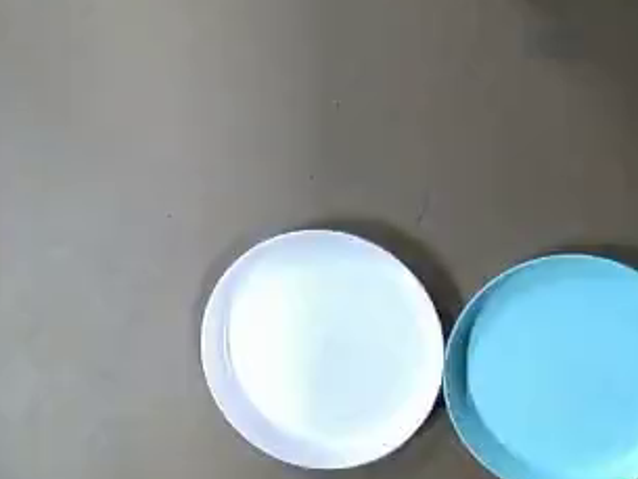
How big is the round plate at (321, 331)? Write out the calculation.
Real size ≈ 18.2 cm
Edge pixels: (201, 349), (442, 349)
Size in the image = 442 - 201 = 241 px
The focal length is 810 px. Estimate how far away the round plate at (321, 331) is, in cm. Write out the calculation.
Depth = focal length × real size / size in the image = 810 × 18.2 / 241 = 61.2 cm
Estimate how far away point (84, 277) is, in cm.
63.1
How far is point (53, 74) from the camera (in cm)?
60.6
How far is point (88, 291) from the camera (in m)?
0.633
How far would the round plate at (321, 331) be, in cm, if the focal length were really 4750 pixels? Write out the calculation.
Depth = focal length × real size / size in the image = 4750 × 18.2 / 241 = 358.7 cm
